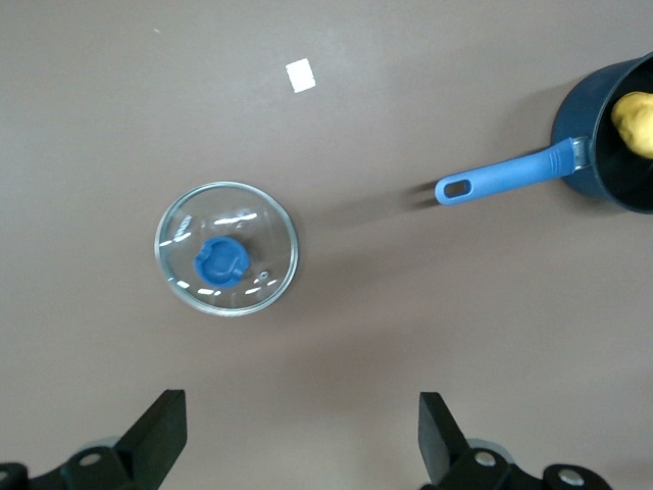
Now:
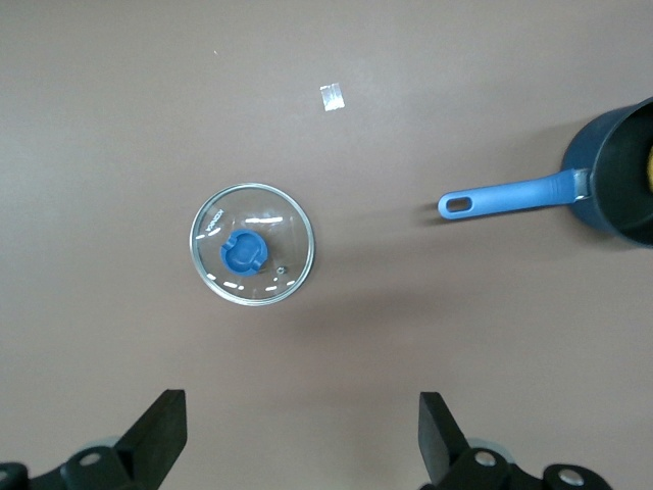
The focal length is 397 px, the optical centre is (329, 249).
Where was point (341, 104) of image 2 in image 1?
[312, 83]
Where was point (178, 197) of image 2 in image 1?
[135, 205]
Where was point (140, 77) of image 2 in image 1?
[68, 66]
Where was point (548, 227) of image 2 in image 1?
[541, 198]
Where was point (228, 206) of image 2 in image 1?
[196, 210]
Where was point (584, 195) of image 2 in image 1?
[582, 164]
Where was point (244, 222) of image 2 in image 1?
[215, 224]
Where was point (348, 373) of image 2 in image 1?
[346, 370]
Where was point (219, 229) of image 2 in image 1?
[188, 234]
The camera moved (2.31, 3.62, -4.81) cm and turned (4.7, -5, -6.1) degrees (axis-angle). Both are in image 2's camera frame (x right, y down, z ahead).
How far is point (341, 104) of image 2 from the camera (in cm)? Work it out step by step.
In image 1: (312, 83)
Lens distortion: small
With the camera's turn undone = (312, 83) rotated by (-4.7, 5, 6.1) degrees = (362, 121)
Shift in x = 362 − 341 = 21 px
Pixels from centre = 362 − 329 = 33 px
Depth = (focal length × move right − pixels from centre × move ahead) / shift = (397 × 2.31 − 33 × (-4.81)) / 21 = (917.07 − (-158.73)) / 21 = 1075.8 / 21 = 51.2 cm
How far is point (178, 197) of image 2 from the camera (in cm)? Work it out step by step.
In image 1: (135, 205)
Lens distortion: small
With the camera's turn undone = (135, 205) rotated by (-4.7, 5, 6.1) degrees = (181, 221)
Shift in y = 221 − 197 = 24 px
Pixels from centre = 221 − 249 = -28 px
Depth = (focal length × move down − pixels from centre × move ahead) / shift = (397 × 3.62 − (-28) × (-4.81)) / 24 = (1437.14 − 134.68) / 24 = 1302.46 / 24 = 54.3 cm
